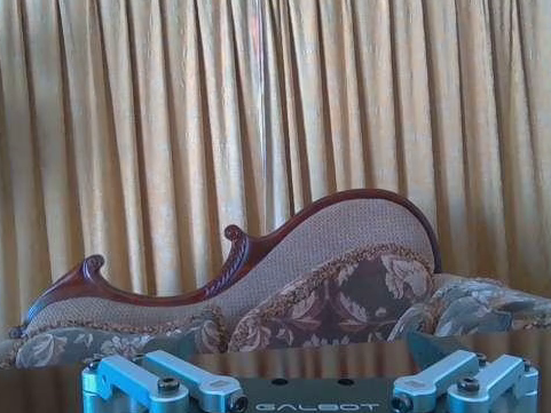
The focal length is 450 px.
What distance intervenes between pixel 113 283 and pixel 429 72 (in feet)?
6.44

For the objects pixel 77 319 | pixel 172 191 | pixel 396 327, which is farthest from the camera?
pixel 172 191

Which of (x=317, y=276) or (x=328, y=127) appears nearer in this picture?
(x=317, y=276)

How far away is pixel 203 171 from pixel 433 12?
1.46 metres

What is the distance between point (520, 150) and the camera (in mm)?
2368

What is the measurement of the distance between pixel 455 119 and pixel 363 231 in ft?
3.44

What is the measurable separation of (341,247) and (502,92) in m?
1.40

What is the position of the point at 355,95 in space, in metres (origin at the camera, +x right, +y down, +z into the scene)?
(0.419, -0.576, 2.374)

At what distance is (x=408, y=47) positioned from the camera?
93.86 inches

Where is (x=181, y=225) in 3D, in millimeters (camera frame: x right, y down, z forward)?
(-479, 102, 2296)

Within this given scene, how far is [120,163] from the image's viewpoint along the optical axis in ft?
7.58

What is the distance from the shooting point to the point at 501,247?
2.30 metres

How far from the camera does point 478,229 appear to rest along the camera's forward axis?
233.6 centimetres

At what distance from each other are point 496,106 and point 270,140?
1.20 m

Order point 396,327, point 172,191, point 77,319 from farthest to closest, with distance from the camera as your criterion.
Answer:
point 172,191 → point 77,319 → point 396,327

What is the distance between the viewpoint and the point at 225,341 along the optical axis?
60.69 inches

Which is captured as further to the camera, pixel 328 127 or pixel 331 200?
pixel 328 127

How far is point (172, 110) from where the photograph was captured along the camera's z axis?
2.32m

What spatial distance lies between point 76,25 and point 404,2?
169.4 centimetres

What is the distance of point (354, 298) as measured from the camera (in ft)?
4.83

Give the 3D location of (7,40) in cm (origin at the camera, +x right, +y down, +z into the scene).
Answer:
(-135.3, -83.7, 232.0)

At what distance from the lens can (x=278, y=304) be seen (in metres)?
1.50
